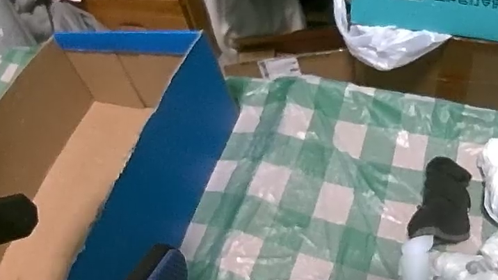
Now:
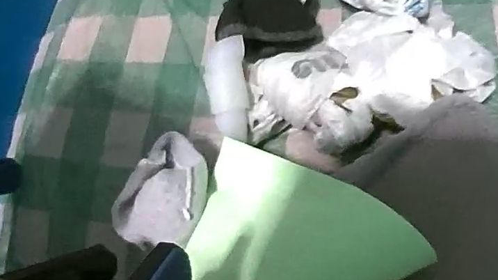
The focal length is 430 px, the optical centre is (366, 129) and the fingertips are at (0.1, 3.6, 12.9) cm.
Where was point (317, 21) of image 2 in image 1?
[469, 225]
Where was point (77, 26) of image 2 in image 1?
[267, 169]
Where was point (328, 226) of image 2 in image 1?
out of view
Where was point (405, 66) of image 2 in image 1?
out of view
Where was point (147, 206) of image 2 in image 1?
out of view
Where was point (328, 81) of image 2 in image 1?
[487, 278]
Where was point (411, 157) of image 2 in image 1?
out of view
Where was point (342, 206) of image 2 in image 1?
out of view
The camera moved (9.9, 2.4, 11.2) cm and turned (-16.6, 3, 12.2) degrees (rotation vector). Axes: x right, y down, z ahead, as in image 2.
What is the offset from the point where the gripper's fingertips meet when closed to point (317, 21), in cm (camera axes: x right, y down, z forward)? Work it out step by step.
Same point in image 1: (469, 225)
Lens distortion: small
Without the rotation = (469, 225) rotated by (16.6, -3, -12.2) degrees = (448, 78)
Disparity in x = 448 - 317 = 131 px
Pixels from centre = 448 - 366 = 82 px
Depth = (focal length * move right - pixels from centre * move ahead) / disparity = (430 * 9.9 - 82 * 11.2) / 131 = (4257 - 918.4) / 131 = 3338.6 / 131 = 25.5 cm
Right of the camera: about -3.0 cm
Down from the camera: about -6.6 cm
From the fingertips = (right, down, depth) - fingertips = (-3.0, -6.6, 25.5) - (0.1, 3.6, 12.9) = (-3.1, -10.2, 12.6) cm
If I closed now, would that point be between the fingertips? no
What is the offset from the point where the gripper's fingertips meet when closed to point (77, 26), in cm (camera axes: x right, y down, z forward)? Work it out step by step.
Same point in image 1: (267, 169)
Lens distortion: too large to triangulate
Depth: about 25.3 cm
Right of the camera: about -20.9 cm
Down from the camera: about -7.5 cm
From the fingertips = (right, down, depth) - fingertips = (-20.9, -7.5, 25.3) - (0.1, 3.6, 12.9) = (-21.0, -11.1, 12.4) cm
If I closed now, would that point be between the fingertips? no
